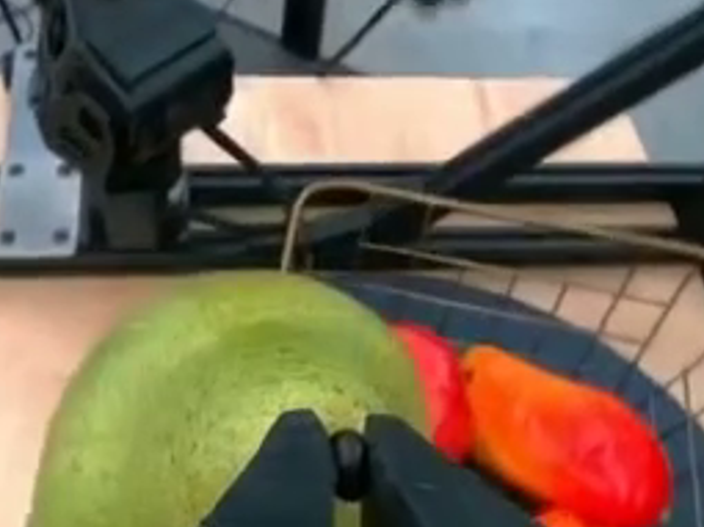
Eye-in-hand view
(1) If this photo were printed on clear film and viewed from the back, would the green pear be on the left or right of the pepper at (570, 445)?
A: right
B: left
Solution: A
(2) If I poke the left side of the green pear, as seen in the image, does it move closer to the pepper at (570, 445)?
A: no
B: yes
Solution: B
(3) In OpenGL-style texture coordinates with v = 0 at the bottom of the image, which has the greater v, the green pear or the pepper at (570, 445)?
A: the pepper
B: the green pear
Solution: B
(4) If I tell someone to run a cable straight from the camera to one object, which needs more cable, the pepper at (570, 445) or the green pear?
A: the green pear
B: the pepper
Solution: B
